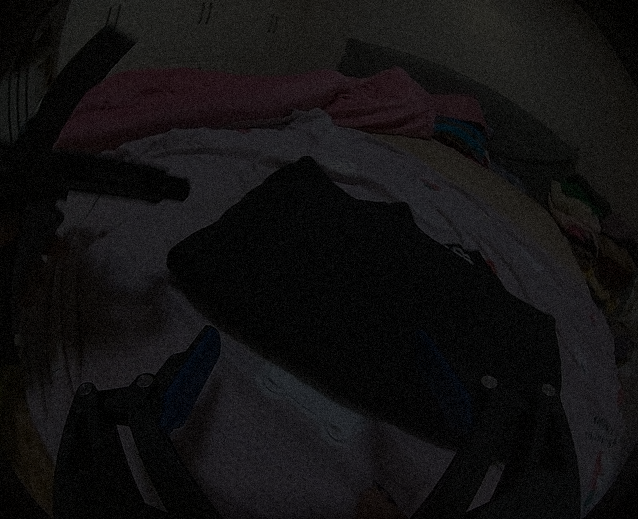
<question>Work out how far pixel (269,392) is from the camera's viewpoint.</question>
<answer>13.4 cm.</answer>
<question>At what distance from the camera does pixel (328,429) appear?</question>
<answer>I'd estimate 12.5 cm.</answer>
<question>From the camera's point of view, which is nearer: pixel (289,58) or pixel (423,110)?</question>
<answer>Pixel (423,110) sits closer.</answer>
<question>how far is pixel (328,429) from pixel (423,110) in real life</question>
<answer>About 148.1 cm apart.</answer>
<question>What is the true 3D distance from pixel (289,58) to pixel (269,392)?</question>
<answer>Just about 305.8 cm.</answer>
